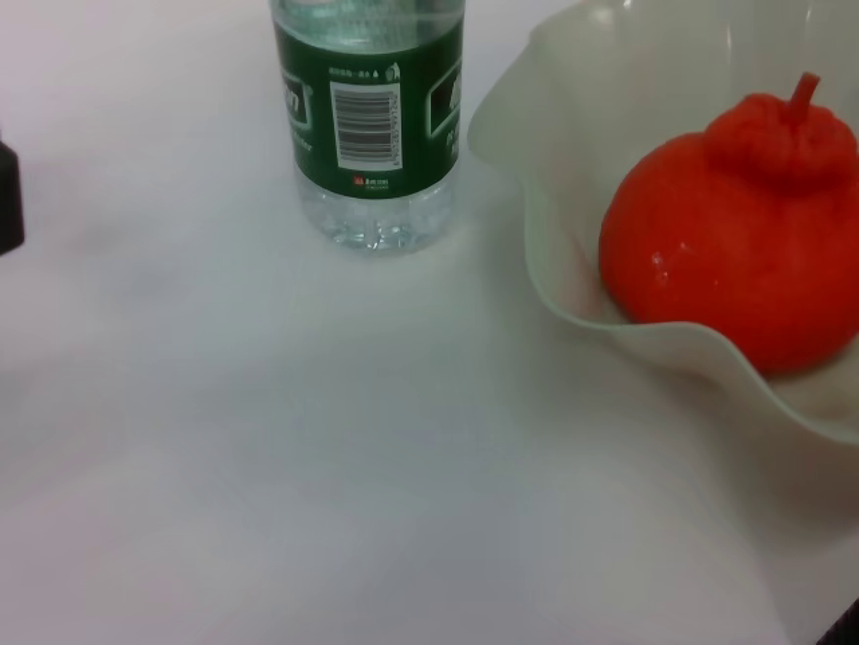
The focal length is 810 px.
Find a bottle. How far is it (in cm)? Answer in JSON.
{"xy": [369, 101], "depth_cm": 24.8}
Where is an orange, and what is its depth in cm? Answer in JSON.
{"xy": [732, 247], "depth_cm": 23.8}
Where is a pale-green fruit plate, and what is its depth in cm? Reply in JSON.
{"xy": [557, 288], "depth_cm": 22.8}
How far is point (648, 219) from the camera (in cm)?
25.1
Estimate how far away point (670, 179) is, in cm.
24.9
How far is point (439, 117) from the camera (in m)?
0.261
